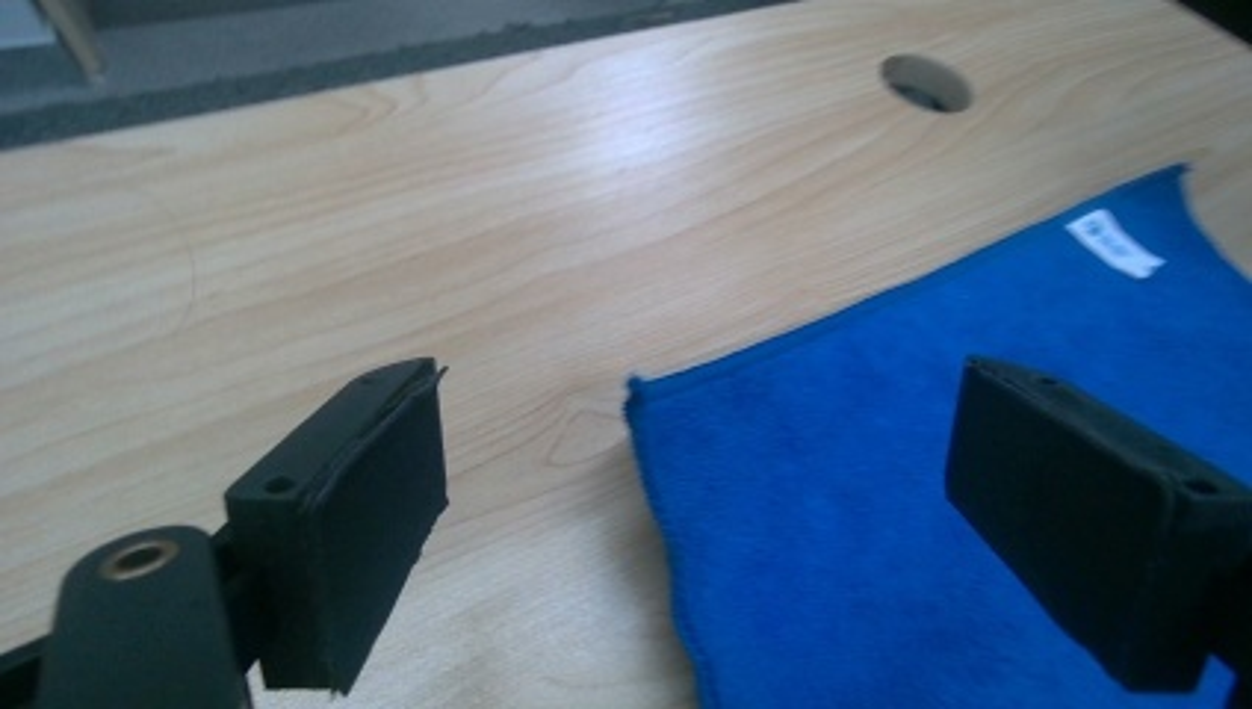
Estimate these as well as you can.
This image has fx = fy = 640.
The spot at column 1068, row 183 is 0 mm above the table.
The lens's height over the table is 173 mm.
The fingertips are 76 mm off the table.
